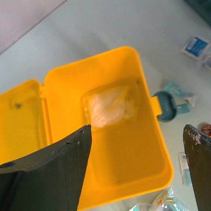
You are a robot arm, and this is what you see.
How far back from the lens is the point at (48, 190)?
roughly 8.5 cm
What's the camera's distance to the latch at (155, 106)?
roughly 26.1 cm
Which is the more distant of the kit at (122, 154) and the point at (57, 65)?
the point at (57, 65)
